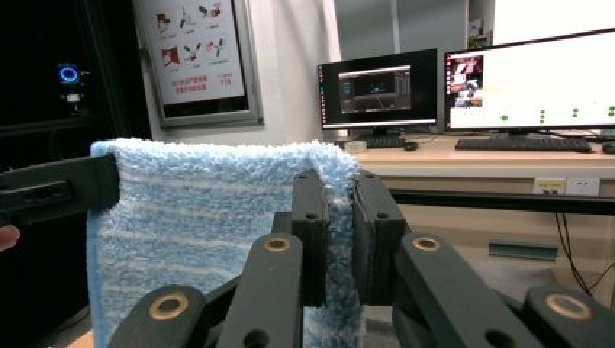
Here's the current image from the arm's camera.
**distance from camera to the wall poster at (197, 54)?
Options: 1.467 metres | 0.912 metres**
1.467 metres

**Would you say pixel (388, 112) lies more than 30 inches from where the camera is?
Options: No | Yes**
Yes

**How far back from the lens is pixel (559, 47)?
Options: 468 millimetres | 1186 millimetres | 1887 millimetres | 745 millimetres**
1186 millimetres

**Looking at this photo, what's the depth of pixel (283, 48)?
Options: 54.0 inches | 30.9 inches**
54.0 inches

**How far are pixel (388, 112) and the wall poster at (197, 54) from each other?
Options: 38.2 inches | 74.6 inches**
38.2 inches

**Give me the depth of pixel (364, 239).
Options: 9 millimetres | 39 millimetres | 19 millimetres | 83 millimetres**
83 millimetres

